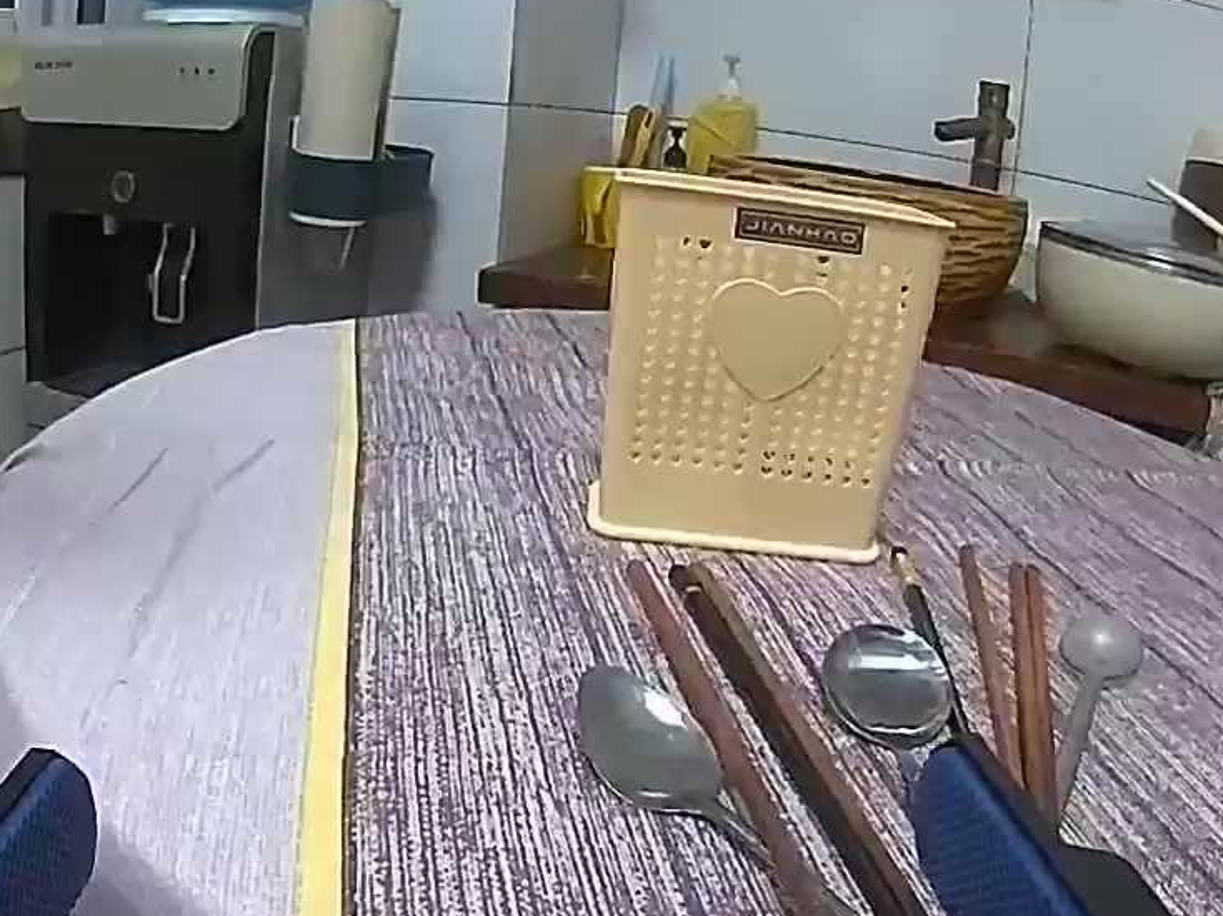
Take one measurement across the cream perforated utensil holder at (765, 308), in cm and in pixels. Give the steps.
Physical size: about 12.8 cm
Opposite edges: (612, 353), (914, 382)
Size in pixels = sqrt((914 - 612)^2 + (382 - 353)^2) = 303 px
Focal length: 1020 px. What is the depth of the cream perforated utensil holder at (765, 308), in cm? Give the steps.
Depth = focal length * physical size / size in pixels = 1020 * 12.8 / 303 = 43.1 cm
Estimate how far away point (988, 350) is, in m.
0.910
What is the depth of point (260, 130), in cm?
92.6
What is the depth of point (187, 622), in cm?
33.9
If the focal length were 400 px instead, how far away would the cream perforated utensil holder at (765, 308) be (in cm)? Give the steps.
Depth = focal length * physical size / size in pixels = 400 * 12.8 / 303 = 16.9 cm
